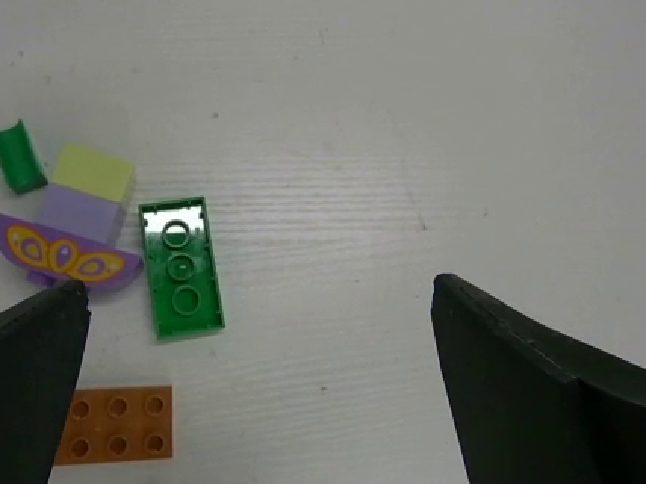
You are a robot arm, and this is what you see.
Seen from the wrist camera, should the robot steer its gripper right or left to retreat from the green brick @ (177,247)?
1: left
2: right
2
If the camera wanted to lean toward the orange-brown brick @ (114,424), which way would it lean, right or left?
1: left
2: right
1
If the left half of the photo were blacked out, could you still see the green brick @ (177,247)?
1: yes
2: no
2
